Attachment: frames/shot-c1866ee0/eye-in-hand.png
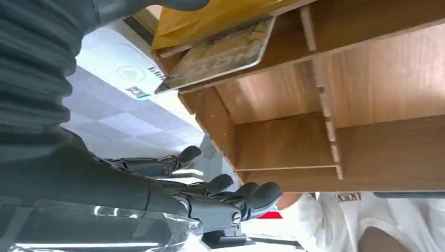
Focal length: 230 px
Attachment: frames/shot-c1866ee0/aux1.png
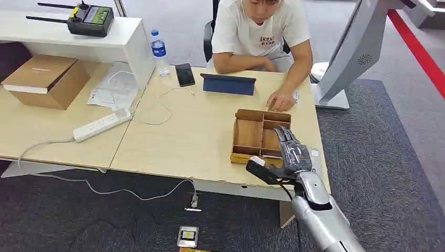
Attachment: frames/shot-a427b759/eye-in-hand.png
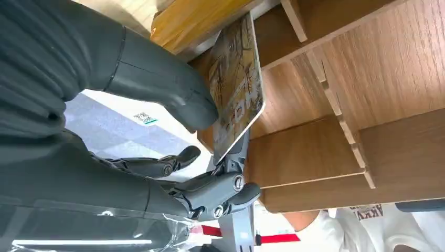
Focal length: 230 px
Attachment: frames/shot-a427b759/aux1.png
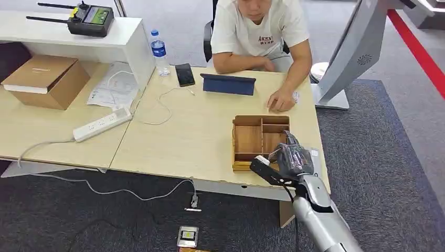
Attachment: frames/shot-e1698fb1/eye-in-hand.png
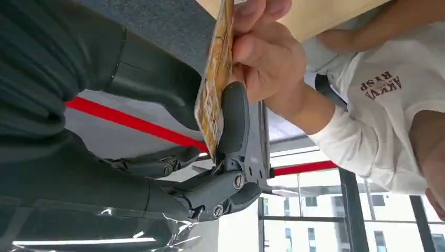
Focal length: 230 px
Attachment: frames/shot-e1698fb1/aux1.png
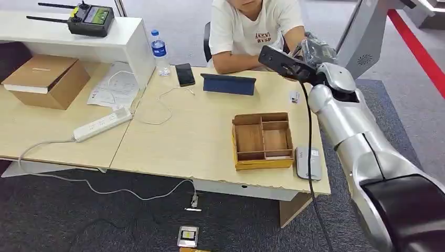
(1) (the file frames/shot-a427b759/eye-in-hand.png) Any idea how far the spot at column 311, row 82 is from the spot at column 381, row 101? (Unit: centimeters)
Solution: Around 6.8 cm.
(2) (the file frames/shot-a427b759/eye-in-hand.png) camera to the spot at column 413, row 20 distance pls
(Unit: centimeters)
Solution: Somewhere near 15.1 cm.
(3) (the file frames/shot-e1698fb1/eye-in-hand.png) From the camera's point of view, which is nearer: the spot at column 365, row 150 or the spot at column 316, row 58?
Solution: It looks like the spot at column 365, row 150 is nearer.
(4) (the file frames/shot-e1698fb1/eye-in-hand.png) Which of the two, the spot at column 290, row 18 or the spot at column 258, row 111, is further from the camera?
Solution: The spot at column 258, row 111 is farther.
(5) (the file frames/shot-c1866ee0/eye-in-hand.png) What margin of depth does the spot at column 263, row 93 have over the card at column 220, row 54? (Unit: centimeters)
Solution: Approximately 11.2 cm.
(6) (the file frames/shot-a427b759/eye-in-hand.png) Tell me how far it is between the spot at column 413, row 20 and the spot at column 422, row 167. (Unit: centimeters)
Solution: roughly 12.1 cm
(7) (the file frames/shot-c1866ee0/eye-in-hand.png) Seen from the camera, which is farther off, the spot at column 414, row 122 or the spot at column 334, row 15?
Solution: The spot at column 414, row 122 is further.
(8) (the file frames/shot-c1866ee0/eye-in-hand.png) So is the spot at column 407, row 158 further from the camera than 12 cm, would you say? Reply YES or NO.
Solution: YES
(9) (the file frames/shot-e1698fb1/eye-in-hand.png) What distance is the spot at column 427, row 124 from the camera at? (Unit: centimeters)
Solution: 50.4 cm, roughly.
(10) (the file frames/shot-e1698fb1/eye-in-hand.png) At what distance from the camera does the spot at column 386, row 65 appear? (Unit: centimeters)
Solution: Somewhere near 60.8 cm.
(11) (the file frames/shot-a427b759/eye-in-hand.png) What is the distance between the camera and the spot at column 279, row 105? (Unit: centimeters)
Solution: Maybe 22.5 cm.
